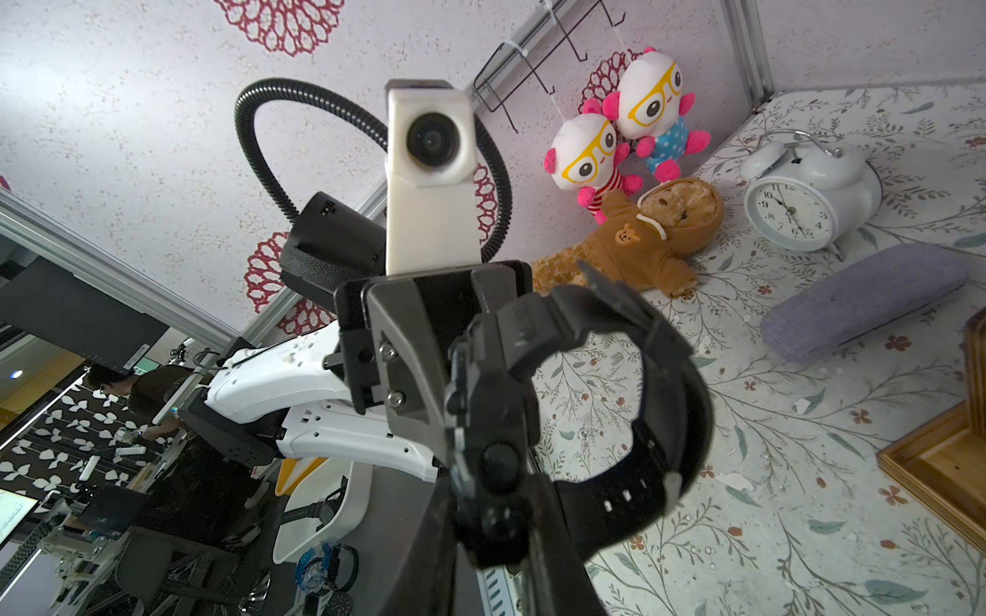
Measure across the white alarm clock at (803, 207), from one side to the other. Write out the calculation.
True size ≈ 12.9 cm
Edges: (792, 249), (822, 142)
Size in pixels = √((822 − 792)² + (249 − 142)²) = 111 px
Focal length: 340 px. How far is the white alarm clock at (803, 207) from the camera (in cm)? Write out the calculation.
Distance = focal length × true size ÷ size in pixels = 340 × 12.9 ÷ 111 = 39.5 cm
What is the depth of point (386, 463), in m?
0.441
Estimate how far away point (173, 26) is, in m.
0.447
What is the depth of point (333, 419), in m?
0.419
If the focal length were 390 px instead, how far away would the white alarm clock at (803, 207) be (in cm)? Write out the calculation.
Distance = focal length × true size ÷ size in pixels = 390 × 12.9 ÷ 111 = 45.3 cm
